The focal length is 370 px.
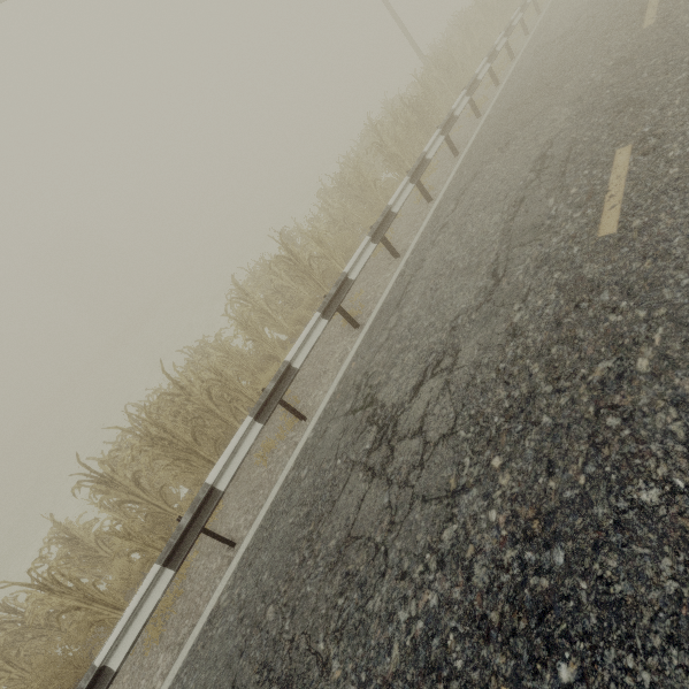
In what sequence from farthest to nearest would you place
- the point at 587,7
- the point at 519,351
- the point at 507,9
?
the point at 507,9
the point at 587,7
the point at 519,351

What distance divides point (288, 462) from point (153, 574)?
6.51 feet

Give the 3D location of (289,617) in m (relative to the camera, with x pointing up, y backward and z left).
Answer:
(-2.61, -3.58, 0.52)

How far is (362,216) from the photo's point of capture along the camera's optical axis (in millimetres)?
10993

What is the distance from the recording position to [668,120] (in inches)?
173

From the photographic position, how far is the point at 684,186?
3599mm

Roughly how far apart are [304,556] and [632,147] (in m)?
6.27

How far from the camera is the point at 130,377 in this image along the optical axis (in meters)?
29.5

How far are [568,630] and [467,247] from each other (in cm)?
487

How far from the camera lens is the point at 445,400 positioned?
3.95m

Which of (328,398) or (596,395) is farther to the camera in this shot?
(328,398)

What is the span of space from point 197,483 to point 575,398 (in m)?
6.73

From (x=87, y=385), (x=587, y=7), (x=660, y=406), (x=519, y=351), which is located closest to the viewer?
(x=660, y=406)

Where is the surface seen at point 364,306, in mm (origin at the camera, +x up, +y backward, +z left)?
(769, -7394, -400)

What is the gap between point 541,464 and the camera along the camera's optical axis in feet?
9.31

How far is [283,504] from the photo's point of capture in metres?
4.84

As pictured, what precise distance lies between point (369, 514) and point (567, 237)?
3855 millimetres

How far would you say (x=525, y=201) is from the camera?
5437mm

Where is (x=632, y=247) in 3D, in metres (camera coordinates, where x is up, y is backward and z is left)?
(0.96, -3.56, -2.85)

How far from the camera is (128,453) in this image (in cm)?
596

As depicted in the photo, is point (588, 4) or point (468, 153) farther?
point (588, 4)

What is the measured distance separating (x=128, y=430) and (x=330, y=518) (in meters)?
4.07

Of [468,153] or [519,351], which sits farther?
[468,153]
